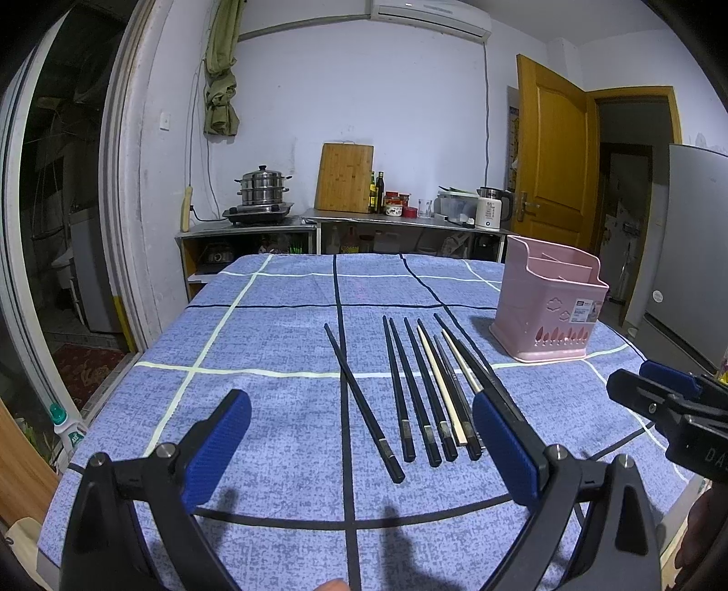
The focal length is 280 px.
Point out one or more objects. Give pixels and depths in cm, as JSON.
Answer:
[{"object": "pink divided utensil basket", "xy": [548, 309], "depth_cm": 27.6}, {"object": "counter", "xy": [346, 218], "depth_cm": 131.5}, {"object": "blue checked tablecloth", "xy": [255, 345], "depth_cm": 30.9}]

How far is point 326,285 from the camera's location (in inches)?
19.50

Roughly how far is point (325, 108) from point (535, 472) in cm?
189.1

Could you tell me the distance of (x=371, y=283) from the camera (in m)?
0.52

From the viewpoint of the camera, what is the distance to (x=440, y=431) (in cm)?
21.1

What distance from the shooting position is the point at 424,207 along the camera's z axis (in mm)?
1579

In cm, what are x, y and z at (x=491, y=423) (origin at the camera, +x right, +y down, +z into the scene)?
(4.7, 4.0, 8.7)

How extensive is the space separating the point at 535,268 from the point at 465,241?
1491 mm

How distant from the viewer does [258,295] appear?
440mm

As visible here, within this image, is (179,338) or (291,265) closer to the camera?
(179,338)

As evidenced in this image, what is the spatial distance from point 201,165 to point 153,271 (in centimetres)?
73.0

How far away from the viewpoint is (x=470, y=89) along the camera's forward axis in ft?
4.44

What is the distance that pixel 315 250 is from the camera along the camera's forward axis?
4.369 feet

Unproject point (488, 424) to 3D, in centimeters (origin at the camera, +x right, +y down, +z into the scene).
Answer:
(4.7, 4.1, 9.0)

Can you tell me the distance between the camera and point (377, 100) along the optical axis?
54.82 inches

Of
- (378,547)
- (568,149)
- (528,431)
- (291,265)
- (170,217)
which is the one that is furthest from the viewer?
(568,149)

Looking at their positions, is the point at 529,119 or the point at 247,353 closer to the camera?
the point at 247,353

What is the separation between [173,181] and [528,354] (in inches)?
59.74
